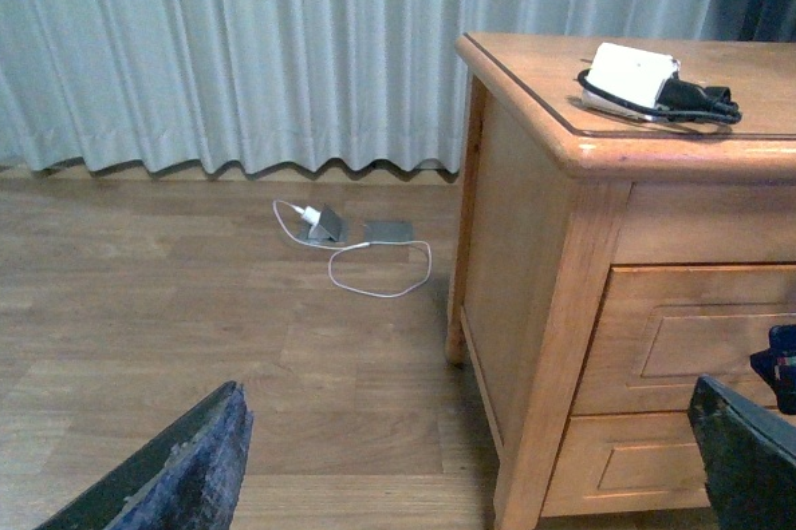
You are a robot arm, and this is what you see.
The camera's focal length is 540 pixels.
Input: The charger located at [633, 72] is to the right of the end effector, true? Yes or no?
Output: yes
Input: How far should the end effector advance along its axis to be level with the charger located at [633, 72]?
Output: The charger located at [633, 72]: 266 mm.
